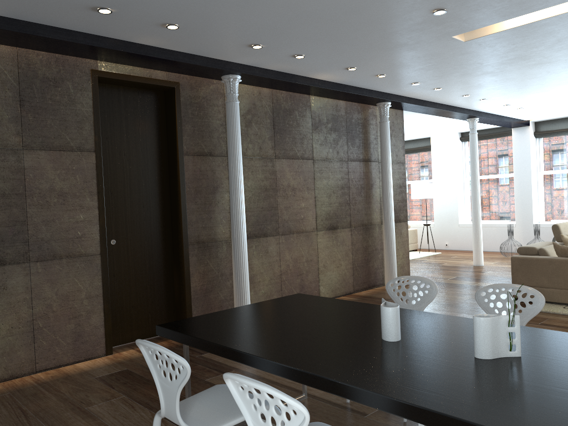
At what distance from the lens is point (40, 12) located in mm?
3841

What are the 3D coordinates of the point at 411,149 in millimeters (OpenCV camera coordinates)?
(3519, -1756, 13599)

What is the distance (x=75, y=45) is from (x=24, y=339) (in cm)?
263

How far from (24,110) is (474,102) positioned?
7.06 metres

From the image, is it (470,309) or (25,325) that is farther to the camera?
(470,309)

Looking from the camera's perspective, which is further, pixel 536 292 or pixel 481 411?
pixel 536 292

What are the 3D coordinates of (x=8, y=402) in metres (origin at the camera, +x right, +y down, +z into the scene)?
(-2.10, 1.45, 3.75)

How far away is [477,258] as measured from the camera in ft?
31.7

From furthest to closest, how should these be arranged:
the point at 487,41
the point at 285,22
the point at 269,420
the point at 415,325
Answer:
the point at 487,41, the point at 285,22, the point at 415,325, the point at 269,420

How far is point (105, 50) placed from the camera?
4.50m

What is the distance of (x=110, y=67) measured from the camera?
16.1 ft

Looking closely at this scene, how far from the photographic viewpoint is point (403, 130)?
8.42 m

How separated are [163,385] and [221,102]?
414cm

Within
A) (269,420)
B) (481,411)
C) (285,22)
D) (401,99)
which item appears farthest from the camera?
(401,99)

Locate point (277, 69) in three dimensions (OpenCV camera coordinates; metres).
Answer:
(-0.08, -1.69, 5.81)

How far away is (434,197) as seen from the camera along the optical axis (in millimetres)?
11771

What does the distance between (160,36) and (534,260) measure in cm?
510

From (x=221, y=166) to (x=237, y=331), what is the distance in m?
3.38

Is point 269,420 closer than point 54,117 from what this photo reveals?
Yes

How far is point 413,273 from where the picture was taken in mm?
9085

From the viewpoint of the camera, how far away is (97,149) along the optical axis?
481cm

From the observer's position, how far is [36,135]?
4439mm

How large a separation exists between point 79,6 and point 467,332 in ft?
11.7
